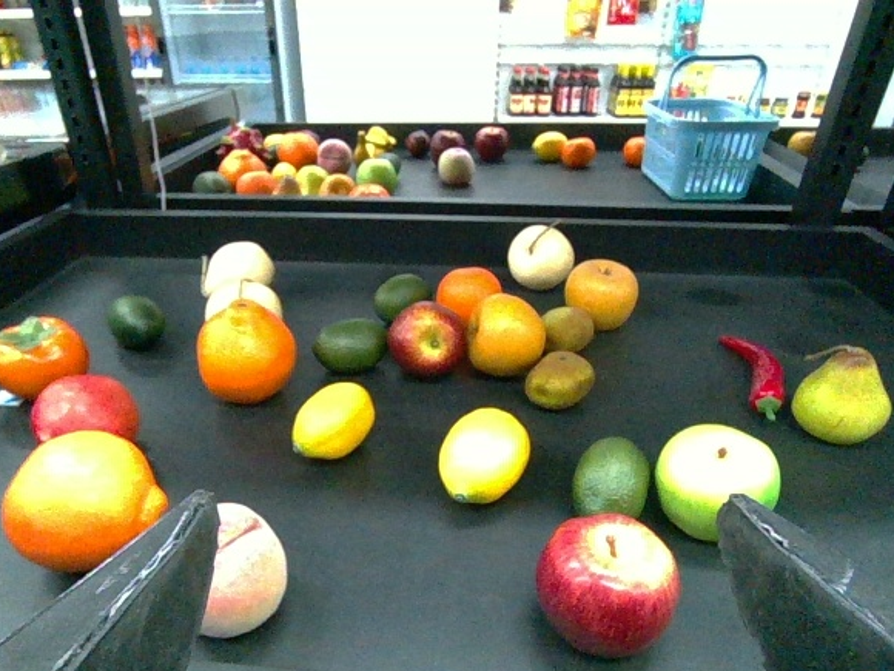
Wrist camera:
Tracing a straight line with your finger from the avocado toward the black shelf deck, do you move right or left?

Left.

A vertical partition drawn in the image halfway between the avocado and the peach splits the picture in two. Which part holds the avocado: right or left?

Right.

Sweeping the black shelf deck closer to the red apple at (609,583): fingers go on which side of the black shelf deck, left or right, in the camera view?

Left.

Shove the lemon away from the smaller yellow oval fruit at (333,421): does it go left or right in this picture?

Right.

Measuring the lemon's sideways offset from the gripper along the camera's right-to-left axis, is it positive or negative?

Negative.

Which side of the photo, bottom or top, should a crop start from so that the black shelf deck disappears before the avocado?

Bottom.

